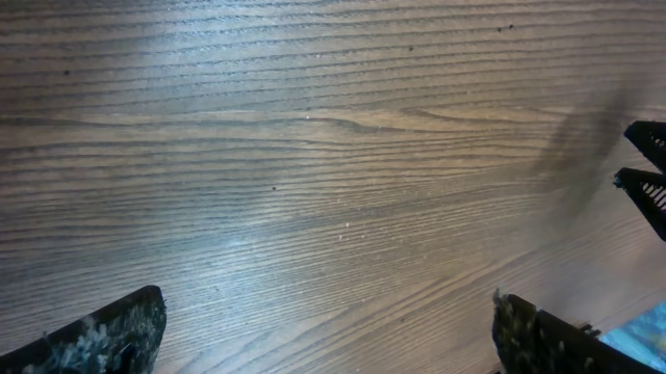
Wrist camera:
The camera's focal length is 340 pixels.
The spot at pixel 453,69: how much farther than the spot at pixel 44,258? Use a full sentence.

Along the optical axis, the spot at pixel 453,69 is offset behind the spot at pixel 44,258 by 3.1 inches.

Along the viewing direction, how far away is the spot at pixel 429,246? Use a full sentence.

Relative to the camera, the spot at pixel 429,246 sits at a depth of 12.0 inches.

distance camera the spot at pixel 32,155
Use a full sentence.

The distance from the camera to the spot at pixel 32,155 is 6.0 inches.

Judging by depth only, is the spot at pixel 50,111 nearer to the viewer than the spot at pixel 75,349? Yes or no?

no

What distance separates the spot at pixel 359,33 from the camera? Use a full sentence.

The camera sees the spot at pixel 359,33 at a depth of 8.0 inches.

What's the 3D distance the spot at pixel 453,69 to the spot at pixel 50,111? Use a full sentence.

The 3D distance between the spot at pixel 453,69 and the spot at pixel 50,111 comes to 9.5 inches.

